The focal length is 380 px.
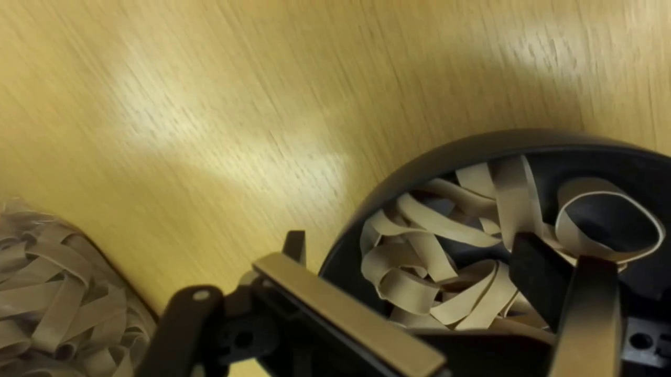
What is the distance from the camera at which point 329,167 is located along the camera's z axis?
0.655ft

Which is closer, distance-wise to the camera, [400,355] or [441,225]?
[400,355]

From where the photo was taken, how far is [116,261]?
25.3 centimetres

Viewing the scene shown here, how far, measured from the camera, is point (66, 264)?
0.223 m

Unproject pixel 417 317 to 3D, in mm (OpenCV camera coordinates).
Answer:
(42, 67, 202)

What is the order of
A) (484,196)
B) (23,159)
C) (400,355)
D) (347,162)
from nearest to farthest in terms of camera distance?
1. (400,355)
2. (484,196)
3. (347,162)
4. (23,159)

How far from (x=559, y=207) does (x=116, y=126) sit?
22.5 cm

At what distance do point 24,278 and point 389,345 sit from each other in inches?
8.55

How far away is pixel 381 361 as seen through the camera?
0.074m

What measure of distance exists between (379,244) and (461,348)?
105 mm

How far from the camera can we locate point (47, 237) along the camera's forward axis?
0.746 feet

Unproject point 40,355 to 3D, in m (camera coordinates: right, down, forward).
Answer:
(-0.147, 0.082, 0.191)

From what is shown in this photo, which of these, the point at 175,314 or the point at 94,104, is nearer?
the point at 175,314

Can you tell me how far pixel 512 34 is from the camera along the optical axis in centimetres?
15.8

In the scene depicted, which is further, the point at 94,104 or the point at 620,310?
the point at 94,104

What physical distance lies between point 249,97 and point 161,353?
5.18 inches

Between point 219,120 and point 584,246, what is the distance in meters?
0.189

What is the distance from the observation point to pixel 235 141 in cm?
19.9

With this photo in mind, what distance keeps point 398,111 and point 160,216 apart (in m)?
0.153

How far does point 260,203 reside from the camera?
0.216 meters

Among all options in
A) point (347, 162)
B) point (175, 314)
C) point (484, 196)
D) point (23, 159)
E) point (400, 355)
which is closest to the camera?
point (400, 355)

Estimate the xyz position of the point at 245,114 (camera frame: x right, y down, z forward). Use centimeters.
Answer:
(-4.6, -3.8, 19.1)

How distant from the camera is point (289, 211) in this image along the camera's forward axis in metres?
0.216
